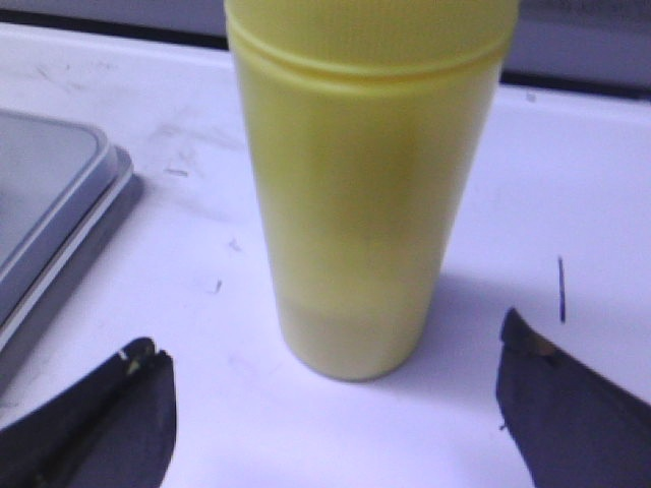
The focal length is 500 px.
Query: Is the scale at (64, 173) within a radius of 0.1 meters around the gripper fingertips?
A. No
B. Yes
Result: A
